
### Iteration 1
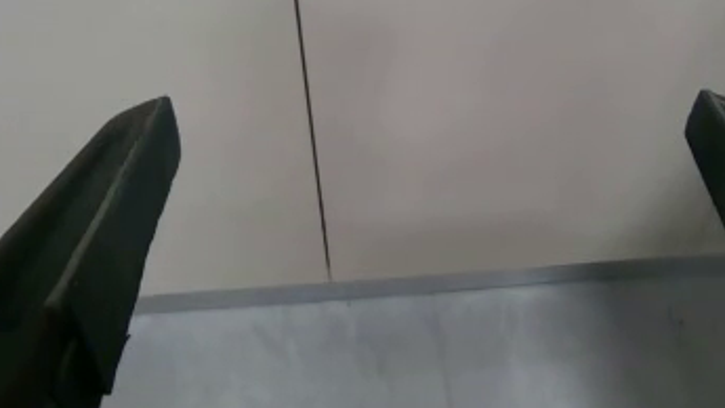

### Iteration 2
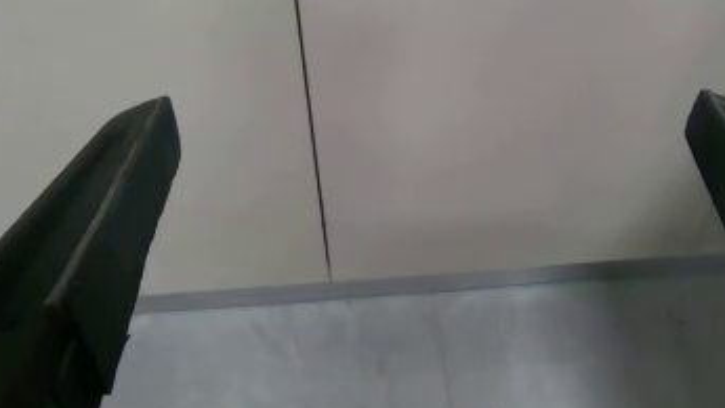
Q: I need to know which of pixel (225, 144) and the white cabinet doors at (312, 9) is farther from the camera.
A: pixel (225, 144)
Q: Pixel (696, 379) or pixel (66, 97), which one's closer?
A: pixel (66, 97)
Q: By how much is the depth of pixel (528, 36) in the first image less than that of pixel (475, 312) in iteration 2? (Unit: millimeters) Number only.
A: 345
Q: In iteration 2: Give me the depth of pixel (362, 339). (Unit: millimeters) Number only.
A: 875
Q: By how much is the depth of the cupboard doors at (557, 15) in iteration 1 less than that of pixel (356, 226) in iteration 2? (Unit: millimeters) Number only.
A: 192
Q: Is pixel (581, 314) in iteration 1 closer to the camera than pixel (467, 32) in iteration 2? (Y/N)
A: N.
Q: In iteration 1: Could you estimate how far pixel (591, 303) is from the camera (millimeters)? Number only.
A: 888
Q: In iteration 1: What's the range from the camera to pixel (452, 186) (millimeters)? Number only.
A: 679
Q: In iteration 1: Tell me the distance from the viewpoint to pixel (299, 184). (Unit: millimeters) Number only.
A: 663
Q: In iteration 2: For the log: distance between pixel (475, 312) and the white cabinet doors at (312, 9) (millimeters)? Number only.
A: 507
